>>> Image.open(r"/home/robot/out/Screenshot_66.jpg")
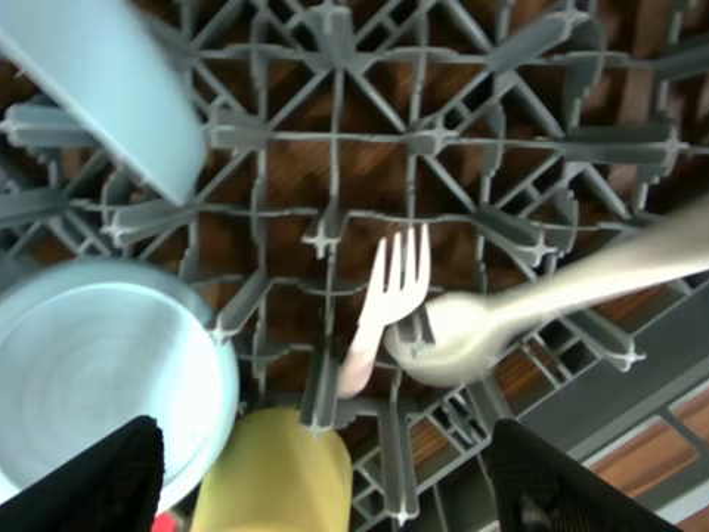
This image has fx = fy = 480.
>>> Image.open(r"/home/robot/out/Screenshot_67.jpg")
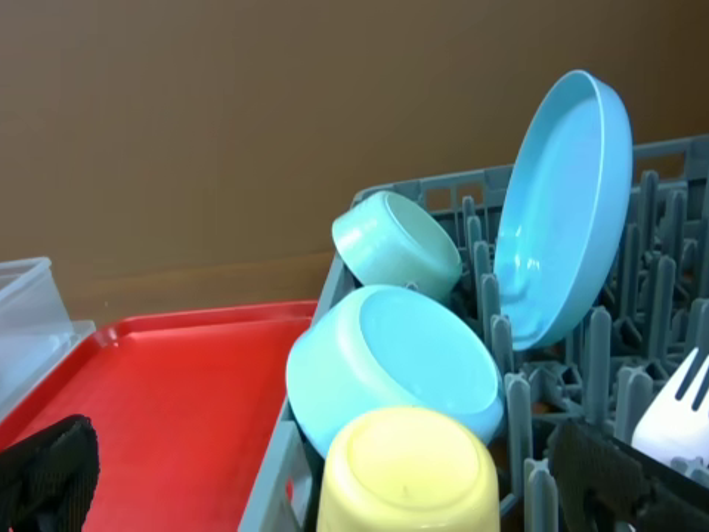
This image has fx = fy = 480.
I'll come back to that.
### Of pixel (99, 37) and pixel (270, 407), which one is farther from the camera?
Pixel (99, 37)

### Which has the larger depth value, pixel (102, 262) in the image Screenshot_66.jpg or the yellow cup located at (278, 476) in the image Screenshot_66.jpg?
The yellow cup located at (278, 476) in the image Screenshot_66.jpg

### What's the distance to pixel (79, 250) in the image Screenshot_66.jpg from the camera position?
About 10.0 inches

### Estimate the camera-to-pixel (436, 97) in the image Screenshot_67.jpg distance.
About 22.2 inches

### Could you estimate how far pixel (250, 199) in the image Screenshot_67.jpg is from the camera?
About 25.2 inches

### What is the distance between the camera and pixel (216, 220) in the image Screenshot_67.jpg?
About 26.0 inches

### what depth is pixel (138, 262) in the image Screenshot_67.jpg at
About 27.7 inches

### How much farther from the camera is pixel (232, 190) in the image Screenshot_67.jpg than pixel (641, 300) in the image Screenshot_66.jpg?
15.1 inches

